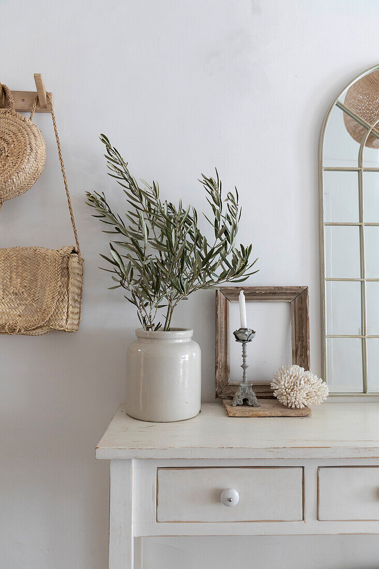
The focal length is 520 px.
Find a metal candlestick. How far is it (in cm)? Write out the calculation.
Position in the image: (244, 384)
Opposite edges: (244, 328), (248, 404)
Apparent span = sqrt((248 - 244)^2 + (404 - 328)^2) = 76 px
True span ≈ 21.9 cm
Depth = focal length * true span / apparent span = 520 * 21.9 / 76 = 149.8 cm
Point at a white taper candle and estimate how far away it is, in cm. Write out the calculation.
Position in the image: (242, 310)
Opposite edges: (241, 290), (243, 327)
Apparent span = sqrt((243 - 241)^2 + (327 - 290)^2) = 37 px
True span ≈ 10.4 cm
Depth = focal length * true span / apparent span = 520 * 10.4 / 37 = 146.2 cm
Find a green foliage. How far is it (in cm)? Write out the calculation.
Position in the image: (168, 243)
Opposite edges: (88, 192), (241, 281)
Apparent span = sqrt((241 - 88)^2 + (281 - 192)^2) = 177 px
True span ≈ 50.5 cm
Depth = focal length * true span / apparent span = 520 * 50.5 / 177 = 148.4 cm
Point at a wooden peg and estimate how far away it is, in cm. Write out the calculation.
Position in the image: (41, 90)
Opposite edges: (37, 73), (44, 108)
Apparent span = sqrt((44 - 37)^2 + (108 - 73)^2) = 36 px
True span ≈ 10.6 cm
Depth = focal length * true span / apparent span = 520 * 10.6 / 36 = 153.1 cm
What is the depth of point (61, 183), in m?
1.627
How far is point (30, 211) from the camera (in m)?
1.622
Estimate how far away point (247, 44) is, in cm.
164.5
